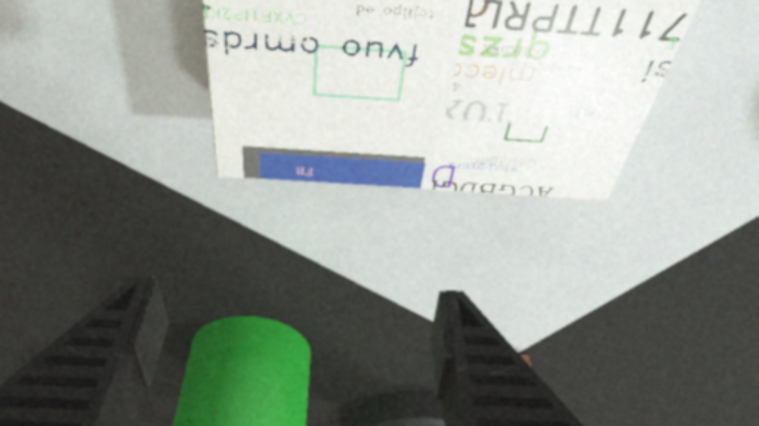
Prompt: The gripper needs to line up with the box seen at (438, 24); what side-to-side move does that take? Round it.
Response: Should be 4 centimetres right.

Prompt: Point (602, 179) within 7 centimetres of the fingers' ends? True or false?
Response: False

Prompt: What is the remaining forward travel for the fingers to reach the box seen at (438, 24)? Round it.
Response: About 9 centimetres.

